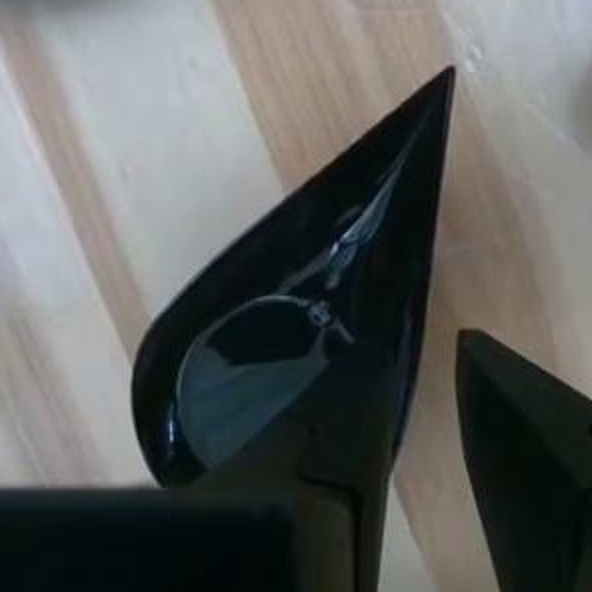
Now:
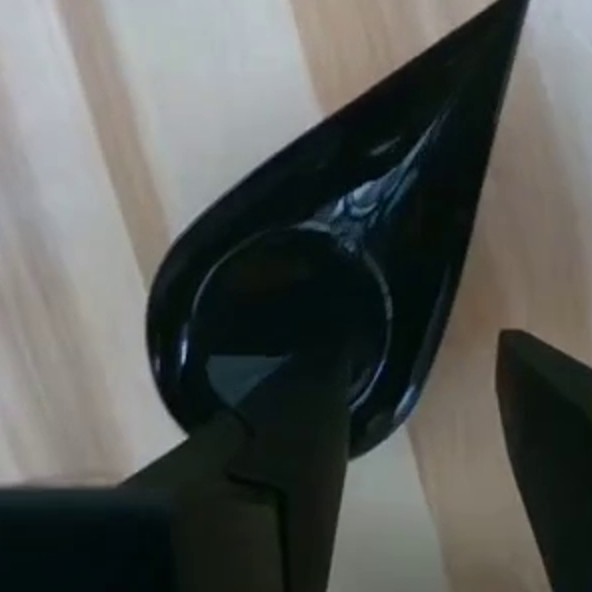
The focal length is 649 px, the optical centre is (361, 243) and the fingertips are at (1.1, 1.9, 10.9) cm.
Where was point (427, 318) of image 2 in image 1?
[396, 368]
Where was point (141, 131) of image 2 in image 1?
[114, 220]
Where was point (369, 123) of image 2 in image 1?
[326, 198]
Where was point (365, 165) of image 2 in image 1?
[325, 237]
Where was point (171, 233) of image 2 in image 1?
[151, 315]
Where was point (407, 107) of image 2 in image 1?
[358, 183]
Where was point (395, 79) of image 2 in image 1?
[344, 159]
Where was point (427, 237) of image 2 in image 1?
[388, 295]
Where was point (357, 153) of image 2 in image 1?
[317, 227]
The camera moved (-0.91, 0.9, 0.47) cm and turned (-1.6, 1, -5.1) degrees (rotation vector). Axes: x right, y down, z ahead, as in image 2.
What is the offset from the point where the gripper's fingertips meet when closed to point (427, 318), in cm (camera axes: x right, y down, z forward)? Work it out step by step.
In image 1: (396, 368)
Lens distortion: small
Without the rotation = (396, 368) rotated by (1.6, -1, 5.1) degrees = (374, 351)
Disparity in x = 374 − 427 = -53 px
Pixels from centre = 374 − 361 = 13 px
Depth = (focal length × move right − pixels from centre × move ahead) / disparity = (649 × (-0.91) − 13 × 0.47) / (-53) = (-590.59 − 6.11) / (-53) = -596.7 / (-53) = 11.3 cm
Right of the camera = (x − centre x) × depth / focal length = (427 − 361) × 11.3 / 649 = 1.1 cm
Down from the camera = (y − centre y) × depth / focal length = (318 − 243) × 11.3 / 649 = 1.3 cm
Offset = (right, down, depth) − fingertips = (1.1, 1.3, 11.3) − (1.1, 1.9, 10.9) = (0.0, -0.6, 0.4) cm
Would closing now pinch that exact spot? maybe
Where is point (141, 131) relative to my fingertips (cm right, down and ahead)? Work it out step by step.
In image 1: (114, 220)
Lens distortion: small
Without the rotation = (114, 220) rotated by (1.6, -1, 5.1) degrees = (104, 179)
Disparity in y = 179 − 131 = 48 px
Pixels from centre = 179 − 243 = -64 px
Depth = (focal length × move down − pixels from centre × move ahead) / disparity = (649 × 0.9 − (-64) × 0.47) / 48 = (584.1 − (-30.08)) / 48 = 614.18 / 48 = 12.8 cm
Right of the camera = (x − centre x) × depth / focal length = (141 − 361) × 12.8 / 649 = -4.3 cm
Down from the camera = (y − centre y) × depth / focal length = (131 − 243) × 12.8 / 649 = -2.2 cm
Offset = (right, down, depth) − fingertips = (-4.3, -2.2, 12.8) − (1.1, 1.9, 10.9) = (-5.4, -4.1, 1.9) cm
Would closing now pinch that exact spot? no
